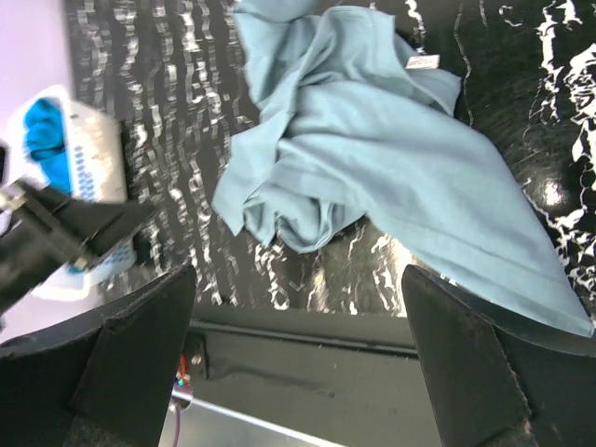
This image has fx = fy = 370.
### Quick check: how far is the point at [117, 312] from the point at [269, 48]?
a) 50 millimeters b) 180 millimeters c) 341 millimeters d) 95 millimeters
c

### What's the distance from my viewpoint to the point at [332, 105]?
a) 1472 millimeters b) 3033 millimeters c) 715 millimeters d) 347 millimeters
d

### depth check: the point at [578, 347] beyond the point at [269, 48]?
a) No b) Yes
a

